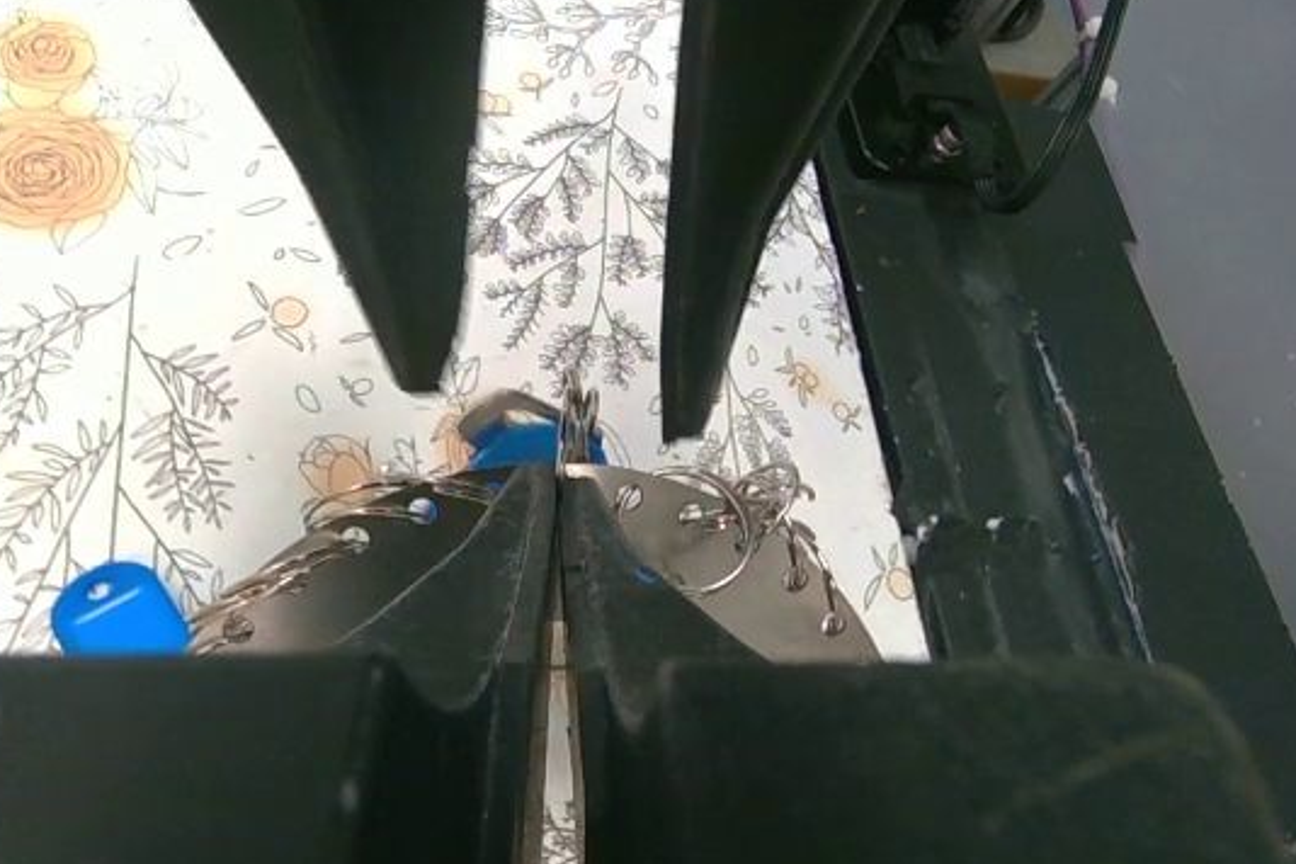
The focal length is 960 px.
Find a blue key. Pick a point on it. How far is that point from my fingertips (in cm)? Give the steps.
Where the fingertips would meet: pixel (557, 495), depth ≈ 14.9 cm
Blue key: pixel (112, 607), depth ≈ 19.6 cm
Ahead = object depth - fingertip depth = 19.6 - 14.9 = 4.7 cm
Right of the fingertips ≈ -9.3 cm
Down from the fingertips ≈ 2.9 cm
Total distance = sqrt(ahead^2 + right^2 + down^2) = sqrt(4.7^2 + (-9.3)^2 + 2.9^2) = 10.8 cm
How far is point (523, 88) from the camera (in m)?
0.309
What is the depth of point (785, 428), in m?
0.271
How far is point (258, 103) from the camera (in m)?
0.094
